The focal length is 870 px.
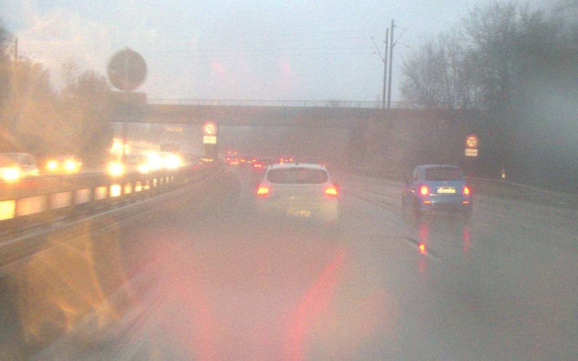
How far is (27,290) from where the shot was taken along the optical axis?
31.5ft

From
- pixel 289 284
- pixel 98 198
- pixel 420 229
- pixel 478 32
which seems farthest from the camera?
pixel 478 32

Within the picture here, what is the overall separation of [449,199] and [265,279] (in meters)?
8.70

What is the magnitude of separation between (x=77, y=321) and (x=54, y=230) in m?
3.12

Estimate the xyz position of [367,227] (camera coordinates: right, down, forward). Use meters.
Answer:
(1.45, 0.83, 16.31)

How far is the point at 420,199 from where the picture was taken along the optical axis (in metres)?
23.5

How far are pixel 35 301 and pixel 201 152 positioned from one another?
41543 millimetres

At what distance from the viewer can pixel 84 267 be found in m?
11.7

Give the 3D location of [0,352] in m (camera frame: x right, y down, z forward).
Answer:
(-2.11, 1.20, 6.52)

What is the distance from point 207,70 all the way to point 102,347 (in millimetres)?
43280

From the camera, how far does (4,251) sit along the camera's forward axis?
7.80 metres

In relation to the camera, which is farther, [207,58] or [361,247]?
[207,58]

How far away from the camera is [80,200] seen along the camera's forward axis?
12.4 meters

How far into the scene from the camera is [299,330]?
16117 mm

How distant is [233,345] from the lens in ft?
24.4

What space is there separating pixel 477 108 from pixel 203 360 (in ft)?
147

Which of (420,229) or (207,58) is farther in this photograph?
(207,58)

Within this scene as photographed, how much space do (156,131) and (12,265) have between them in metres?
42.3

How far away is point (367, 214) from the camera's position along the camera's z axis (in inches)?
642

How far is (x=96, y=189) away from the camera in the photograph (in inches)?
541

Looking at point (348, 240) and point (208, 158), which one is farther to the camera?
point (208, 158)

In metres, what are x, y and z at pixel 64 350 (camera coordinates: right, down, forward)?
(-1.77, 1.28, 7.01)

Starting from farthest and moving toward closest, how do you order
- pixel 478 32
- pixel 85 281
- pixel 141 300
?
pixel 478 32 > pixel 85 281 > pixel 141 300
